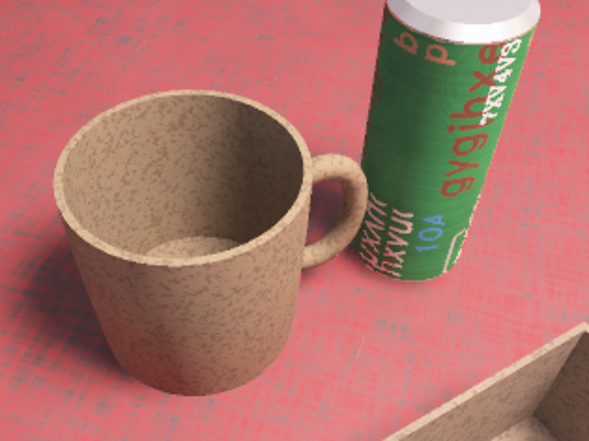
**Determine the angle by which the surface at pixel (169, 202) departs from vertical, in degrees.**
3

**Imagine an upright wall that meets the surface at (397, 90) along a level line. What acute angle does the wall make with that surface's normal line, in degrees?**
90

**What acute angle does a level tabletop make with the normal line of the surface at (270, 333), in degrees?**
4

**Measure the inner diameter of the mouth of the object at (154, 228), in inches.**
3.4

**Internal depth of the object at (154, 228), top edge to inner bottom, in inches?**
3.2

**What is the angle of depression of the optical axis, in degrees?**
47

